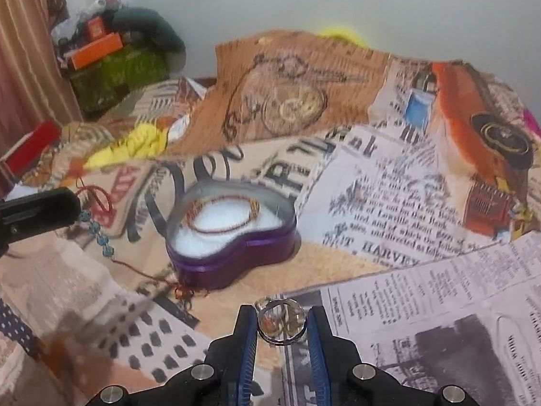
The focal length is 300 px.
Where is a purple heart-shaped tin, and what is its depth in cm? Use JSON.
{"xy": [234, 243], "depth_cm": 20.1}
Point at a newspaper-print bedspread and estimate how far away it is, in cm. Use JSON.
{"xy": [454, 299], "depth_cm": 18.7}
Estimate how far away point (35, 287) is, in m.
0.22
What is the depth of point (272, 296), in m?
0.21
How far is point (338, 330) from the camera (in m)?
0.18
